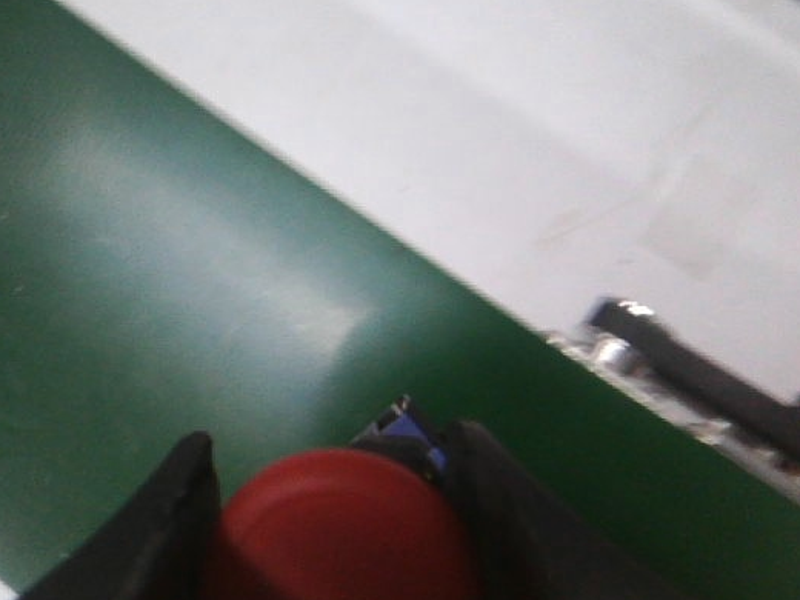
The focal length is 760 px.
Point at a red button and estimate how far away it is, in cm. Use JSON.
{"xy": [345, 562], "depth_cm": 8.9}
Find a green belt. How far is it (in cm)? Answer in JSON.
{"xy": [116, 285], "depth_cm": 23.1}
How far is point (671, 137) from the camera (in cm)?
29.1
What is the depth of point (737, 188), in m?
0.287
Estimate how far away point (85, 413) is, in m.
0.227
